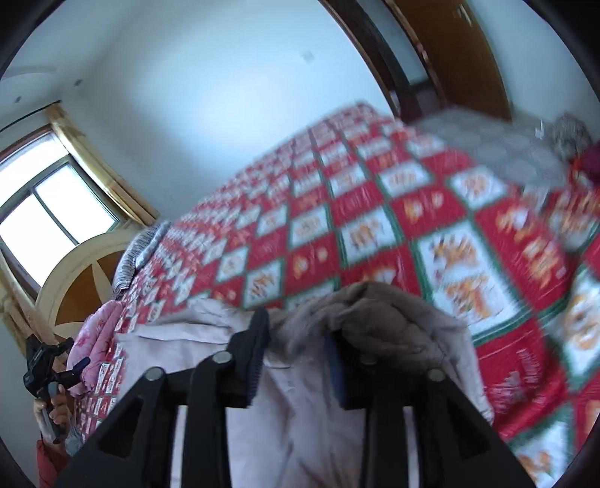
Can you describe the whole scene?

A bed with a patterned, checked cover fills much of a tilted view of a room with pale walls, a bright window on the left and a brown door at the upper right. A crumpled pale grey cloth lies on the bed behind the black gripper jaws. At the lower left, a hand holds another black device near something pink.

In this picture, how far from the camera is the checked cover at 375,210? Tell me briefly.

334 millimetres or so.

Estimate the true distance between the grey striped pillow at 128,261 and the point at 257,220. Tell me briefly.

The distance is about 1177 millimetres.

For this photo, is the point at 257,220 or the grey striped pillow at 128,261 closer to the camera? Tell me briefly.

Going with the point at 257,220.

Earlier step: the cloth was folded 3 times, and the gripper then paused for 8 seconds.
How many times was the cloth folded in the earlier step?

3 times

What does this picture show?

It shows a tilted view of a bedroom, with a bed under a red and white checked cover and a crumpled grey cloth lying in front of the black gripper.

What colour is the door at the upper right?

The door is brown.

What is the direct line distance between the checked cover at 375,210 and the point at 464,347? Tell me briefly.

About 255 millimetres apart.

